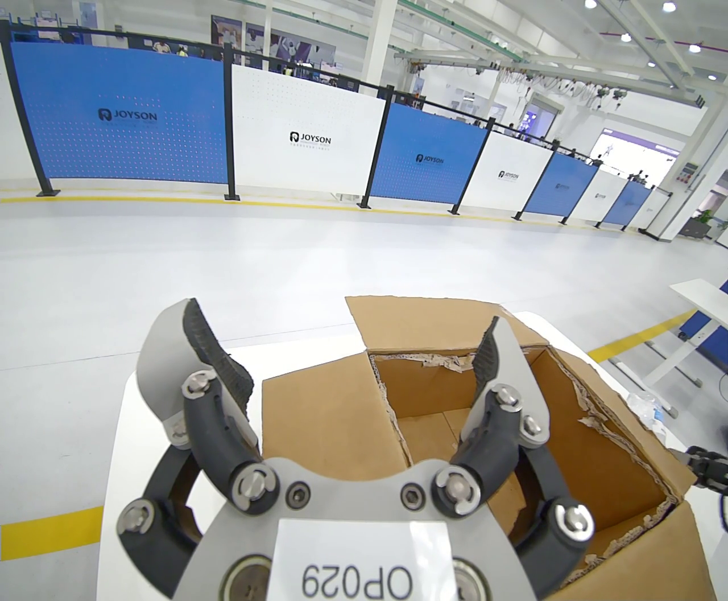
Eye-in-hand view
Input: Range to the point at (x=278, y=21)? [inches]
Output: 163.9
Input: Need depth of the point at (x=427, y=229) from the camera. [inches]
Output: 120.7
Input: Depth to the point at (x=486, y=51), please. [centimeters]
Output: 530.3
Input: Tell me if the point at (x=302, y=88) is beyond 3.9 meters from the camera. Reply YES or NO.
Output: NO
